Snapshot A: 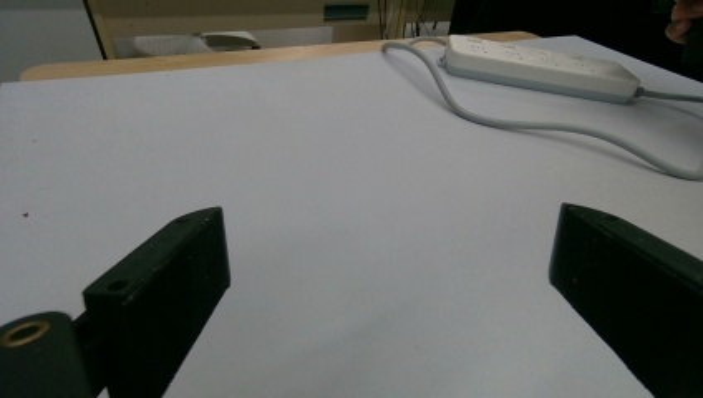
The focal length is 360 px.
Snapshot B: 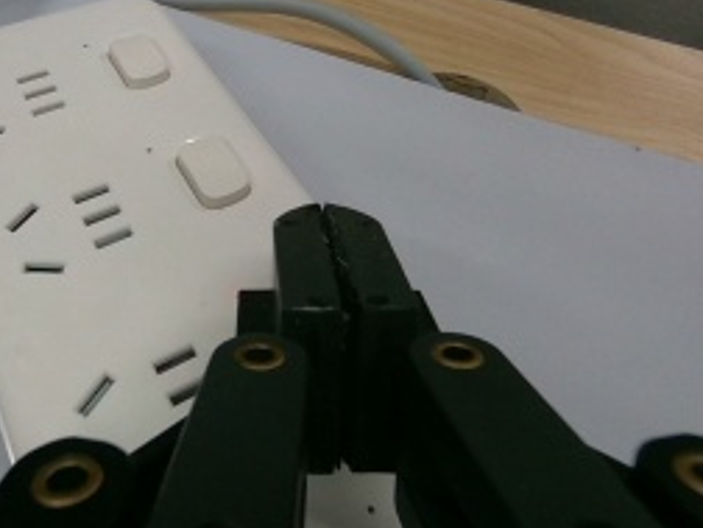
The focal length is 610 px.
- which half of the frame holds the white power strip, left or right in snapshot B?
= left
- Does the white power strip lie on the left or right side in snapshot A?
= right
